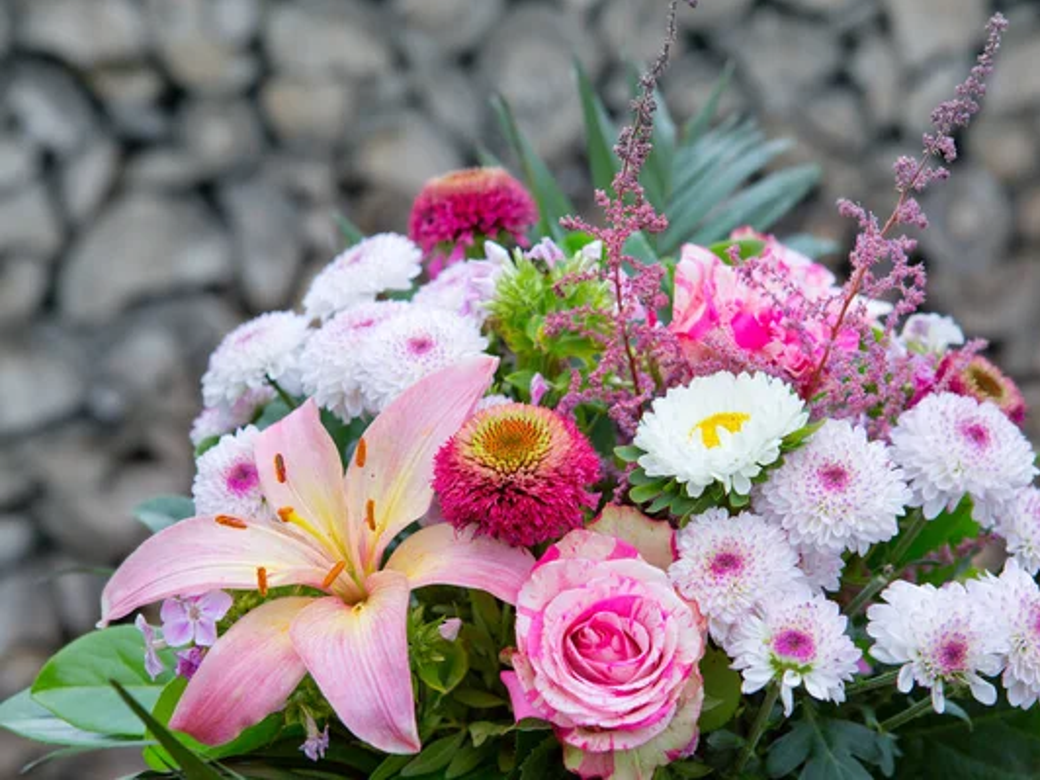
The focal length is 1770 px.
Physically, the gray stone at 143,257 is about 150mm in length.
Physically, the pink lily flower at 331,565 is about 156mm in length.
